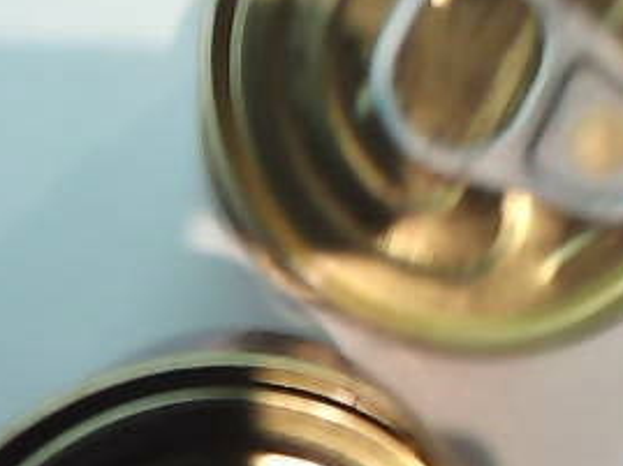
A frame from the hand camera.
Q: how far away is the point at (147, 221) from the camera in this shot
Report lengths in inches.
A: Somewhere near 6.6 inches.
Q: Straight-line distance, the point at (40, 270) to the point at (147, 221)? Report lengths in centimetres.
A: ~1.8 centimetres
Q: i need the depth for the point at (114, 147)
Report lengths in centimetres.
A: Close to 16.7 centimetres.
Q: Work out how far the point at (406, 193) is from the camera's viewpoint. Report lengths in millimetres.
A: 103 millimetres or so.
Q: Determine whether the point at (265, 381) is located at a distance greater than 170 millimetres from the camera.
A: Nope
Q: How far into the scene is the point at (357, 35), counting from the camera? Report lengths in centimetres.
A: 10.2 centimetres or so.
